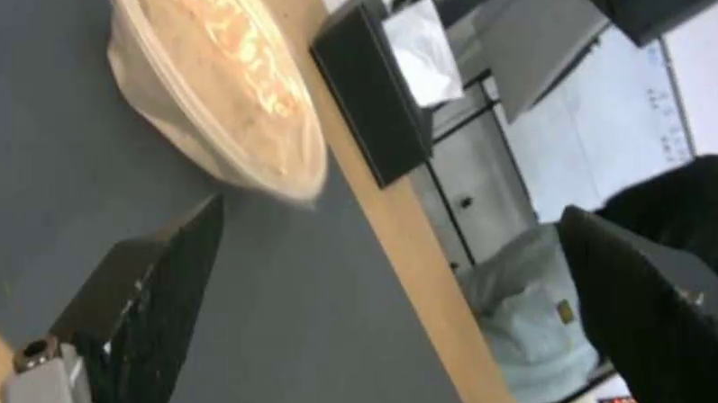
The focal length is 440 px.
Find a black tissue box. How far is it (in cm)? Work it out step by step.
Location: (372, 107)
Edges: (337, 104), (401, 74)
Size in the image = sqrt((401 - 337)**2 + (104 - 74)**2) = 71 px
Physical size ~ 9.4 cm
Depth = focal length * physical size / size in the image = 440 * 9.4 / 71 = 58.3 cm
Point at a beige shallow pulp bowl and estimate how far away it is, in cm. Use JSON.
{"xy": [213, 67], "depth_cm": 34.6}
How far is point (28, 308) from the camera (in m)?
0.212
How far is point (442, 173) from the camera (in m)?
3.095
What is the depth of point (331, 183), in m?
0.531
